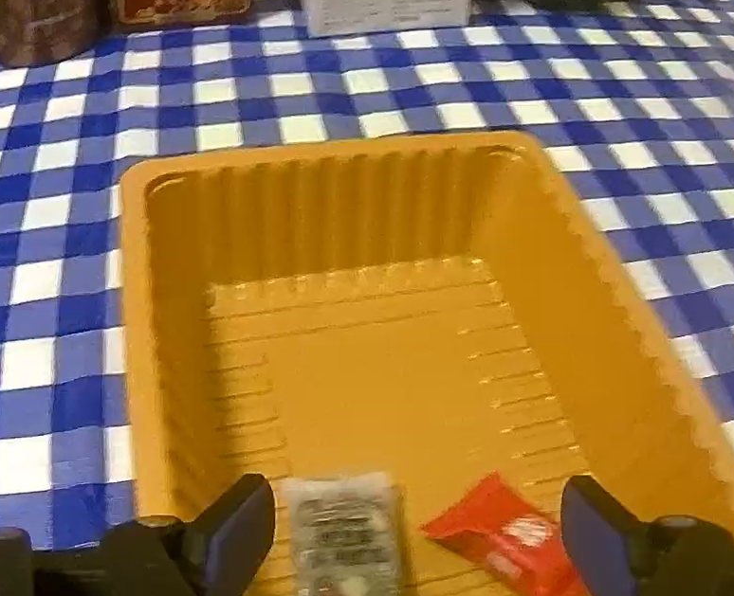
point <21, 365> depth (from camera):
31.5 cm
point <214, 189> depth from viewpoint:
32.7 cm
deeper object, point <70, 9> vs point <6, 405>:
point <70, 9>
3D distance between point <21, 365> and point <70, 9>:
30.7 cm
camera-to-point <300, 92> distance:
48.3 cm
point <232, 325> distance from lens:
34.2 cm
